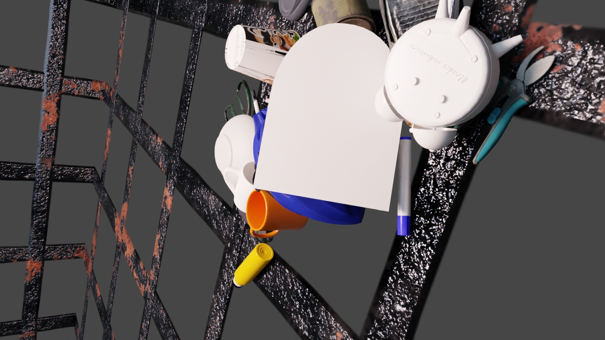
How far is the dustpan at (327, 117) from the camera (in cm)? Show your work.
Edge pixels: (351, 24), (320, 200)
True span across the view: about 26.4 cm
Span in pixels = sqrt((351 - 320)^2 + (200 - 24)^2) = 179 px
Focal length: about 430 px
Depth = focal length * true span / span in pixels = 430 * 26.4 / 179 = 63.4 cm
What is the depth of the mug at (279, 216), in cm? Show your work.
Edge pixels: (246, 218), (308, 218)
True span across the view: about 11.9 cm
Span in pixels = 308 - 246 = 62 px
Depth = focal length * true span / span in pixels = 430 * 11.9 / 62 = 82.5 cm
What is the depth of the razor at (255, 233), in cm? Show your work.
Edge pixels: (236, 209), (277, 232)
True span across the view: about 10.4 cm
Span in pixels = sqrt((277 - 236)^2 + (232 - 209)^2) = 47 px
Depth = focal length * true span / span in pixels = 430 * 10.4 / 47 = 95.1 cm
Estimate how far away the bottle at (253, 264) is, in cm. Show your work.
Edge pixels: (269, 245), (235, 286)
True span across the view: about 11.6 cm
Span in pixels = sqrt((269 - 235)^2 + (286 - 245)^2) = 53 px
Depth = focal length * true span / span in pixels = 430 * 11.6 / 53 = 94.1 cm
